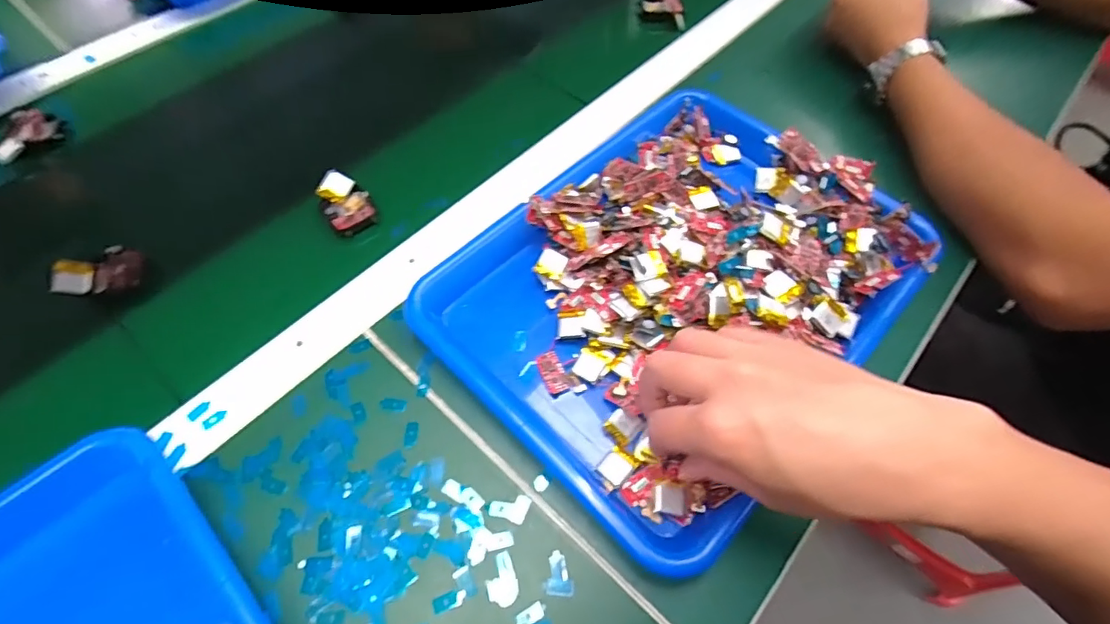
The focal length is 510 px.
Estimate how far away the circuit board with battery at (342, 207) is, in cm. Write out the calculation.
Opposite edges: (328, 170), (360, 231)
Real span ~ 5.5 cm
Apparent span = sqrt((360 - 328)**2 + (231 - 170)**2) = 69 px
Distance from the camera = focal length * real span / apparent span = 510 * 5.5 / 69 = 40.7 cm
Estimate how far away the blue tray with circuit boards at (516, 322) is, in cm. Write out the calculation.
Opposite edges: (777, 130), (495, 412)
Real span ~ 28.4 cm
Apparent span = sqrt((777 - 495)**2 + (412 - 130)**2) = 399 px
Distance from the camera = focal length * real span / apparent span = 510 * 28.4 / 399 = 36.3 cm
